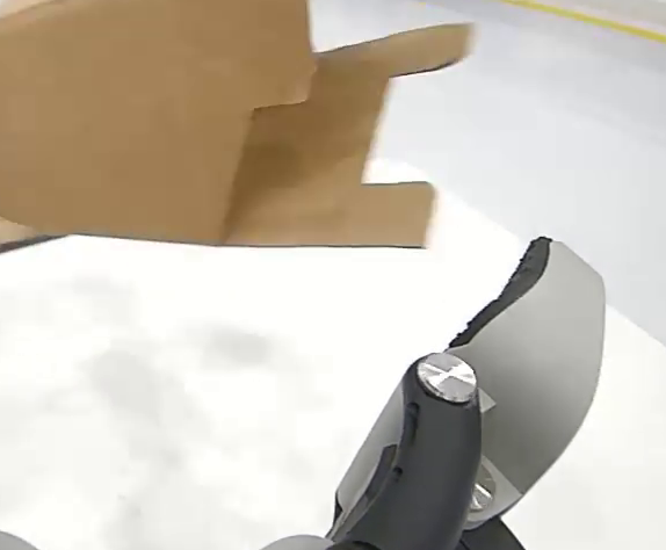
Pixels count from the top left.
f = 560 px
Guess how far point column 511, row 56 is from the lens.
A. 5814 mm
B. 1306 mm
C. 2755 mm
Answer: C
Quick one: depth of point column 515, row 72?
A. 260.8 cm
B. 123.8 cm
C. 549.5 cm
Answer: A
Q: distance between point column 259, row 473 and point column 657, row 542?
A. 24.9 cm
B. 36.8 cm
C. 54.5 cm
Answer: A
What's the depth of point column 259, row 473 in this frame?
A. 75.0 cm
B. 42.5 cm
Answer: B
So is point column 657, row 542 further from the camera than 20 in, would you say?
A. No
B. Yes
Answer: A
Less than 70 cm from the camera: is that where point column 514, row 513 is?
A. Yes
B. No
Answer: A
